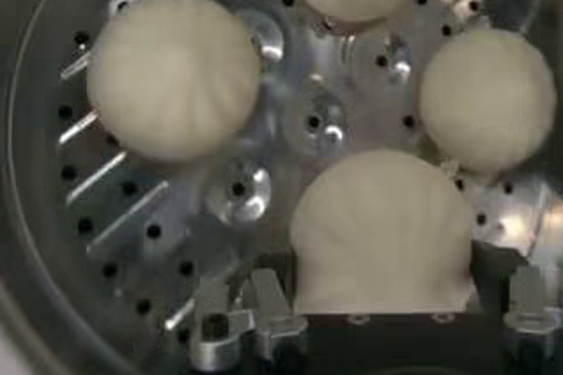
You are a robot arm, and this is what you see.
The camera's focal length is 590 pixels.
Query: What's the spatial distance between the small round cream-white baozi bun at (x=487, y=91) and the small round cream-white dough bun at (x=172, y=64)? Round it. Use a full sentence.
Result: The distance from the small round cream-white baozi bun at (x=487, y=91) to the small round cream-white dough bun at (x=172, y=64) is 0.14 m.
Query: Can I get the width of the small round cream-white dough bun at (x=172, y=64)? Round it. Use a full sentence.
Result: Edge to edge, the small round cream-white dough bun at (x=172, y=64) spans 0.07 m.
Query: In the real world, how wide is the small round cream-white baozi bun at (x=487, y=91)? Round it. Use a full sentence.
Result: For the small round cream-white baozi bun at (x=487, y=91), the width is 0.07 m.
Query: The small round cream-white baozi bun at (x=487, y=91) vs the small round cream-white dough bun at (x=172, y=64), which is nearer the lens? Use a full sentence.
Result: When the small round cream-white baozi bun at (x=487, y=91) and the small round cream-white dough bun at (x=172, y=64) are compared by distance to the camera, the closer is the small round cream-white dough bun.
